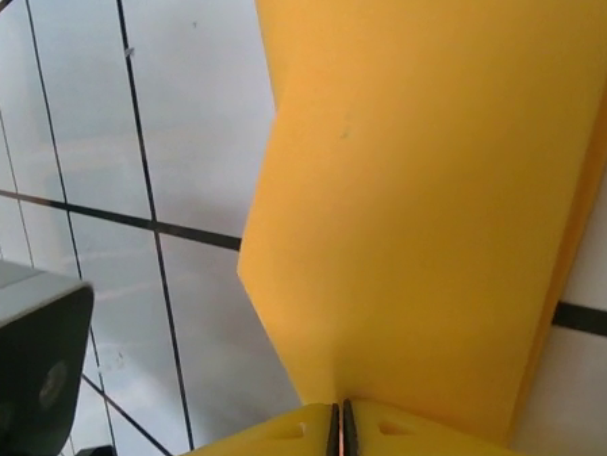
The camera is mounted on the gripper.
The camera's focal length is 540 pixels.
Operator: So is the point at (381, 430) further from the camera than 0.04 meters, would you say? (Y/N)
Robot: Y
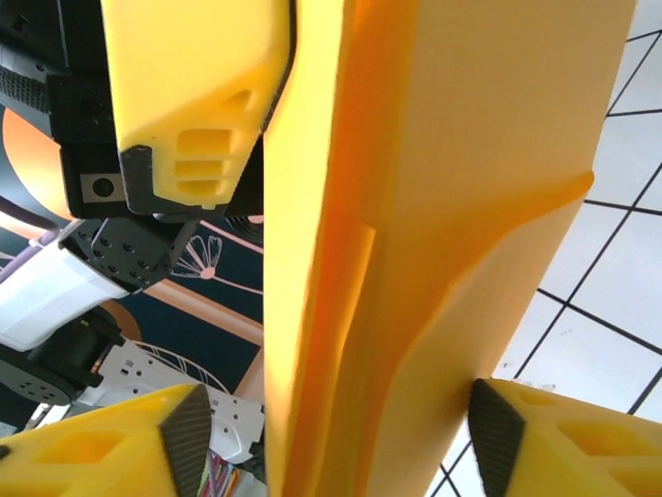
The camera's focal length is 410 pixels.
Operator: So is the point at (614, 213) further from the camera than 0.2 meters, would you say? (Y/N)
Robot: Y
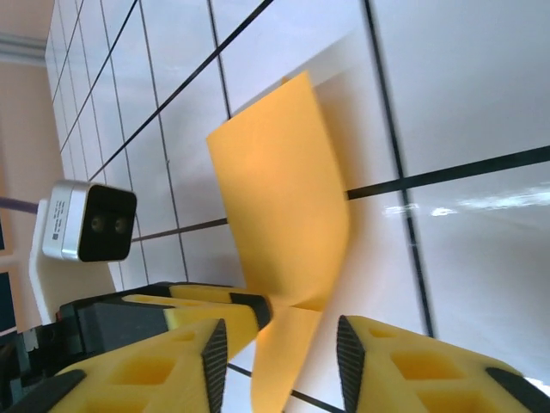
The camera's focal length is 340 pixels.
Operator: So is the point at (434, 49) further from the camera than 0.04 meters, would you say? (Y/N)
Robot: Y
